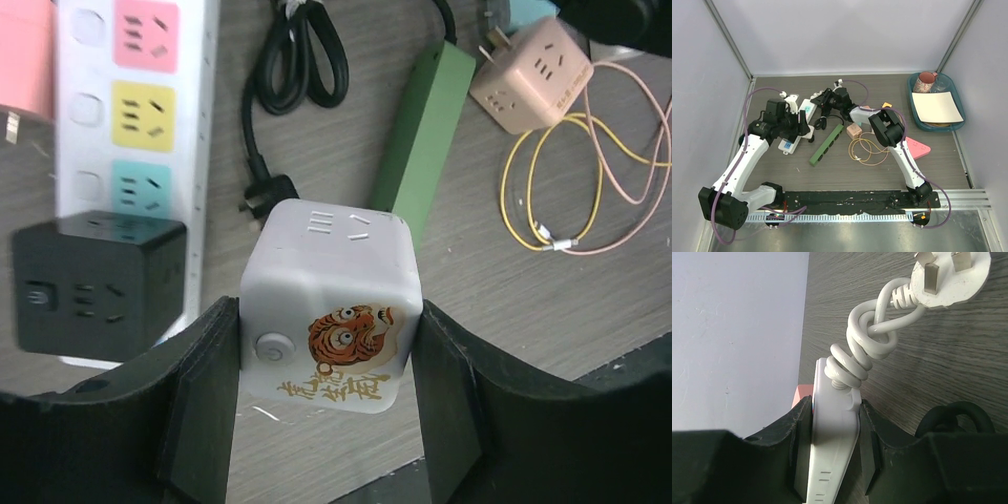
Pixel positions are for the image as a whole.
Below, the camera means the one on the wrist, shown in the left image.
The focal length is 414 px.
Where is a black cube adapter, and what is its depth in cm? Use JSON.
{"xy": [101, 278], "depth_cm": 17.4}
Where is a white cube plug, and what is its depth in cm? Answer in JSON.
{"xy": [331, 305], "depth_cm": 12.1}
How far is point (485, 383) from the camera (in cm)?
7.1
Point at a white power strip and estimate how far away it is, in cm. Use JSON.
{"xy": [84, 158], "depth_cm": 21.8}
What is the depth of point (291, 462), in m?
0.34
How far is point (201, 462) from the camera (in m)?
0.09
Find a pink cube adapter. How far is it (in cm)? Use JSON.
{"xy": [531, 74], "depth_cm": 28.4}
